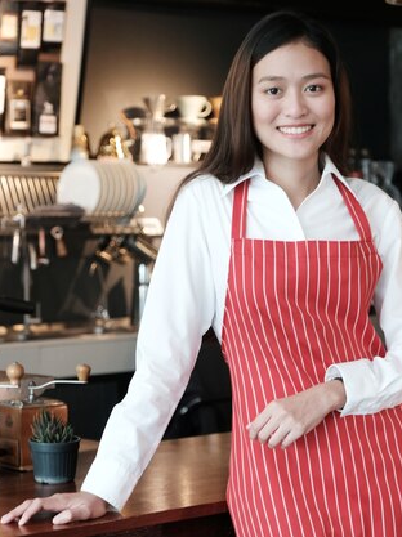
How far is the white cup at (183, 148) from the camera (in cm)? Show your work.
Edge pixels: (182, 132), (182, 164)
Physical size ≈ 15.2 cm
Apparent size = 164 − 132 = 32 px
Focal length ≈ 1290 px
Depth = focal length × physical size ÷ apparent size = 1290 × 15.2 ÷ 32 = 612.8 cm
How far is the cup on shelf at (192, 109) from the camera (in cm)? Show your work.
Edge pixels: (177, 109), (212, 109)
Physical size ≈ 16.6 cm
Apparent size = 212 − 177 = 35 px
Depth = focal length × physical size ÷ apparent size = 1290 × 16.6 ÷ 35 = 611.8 cm
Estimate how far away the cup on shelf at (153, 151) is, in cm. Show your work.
Edge pixels: (155, 132), (155, 165)
Physical size ≈ 15.2 cm
Apparent size = 165 − 132 = 33 px
Depth = focal length × physical size ÷ apparent size = 1290 × 15.2 ÷ 33 = 594.2 cm
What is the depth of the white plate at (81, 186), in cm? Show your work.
Edge pixels: (86, 159), (86, 213)
Physical size ≈ 24.0 cm
Apparent size = 213 − 159 = 54 px
Depth = focal length × physical size ÷ apparent size = 1290 × 24.0 ÷ 54 = 573.3 cm
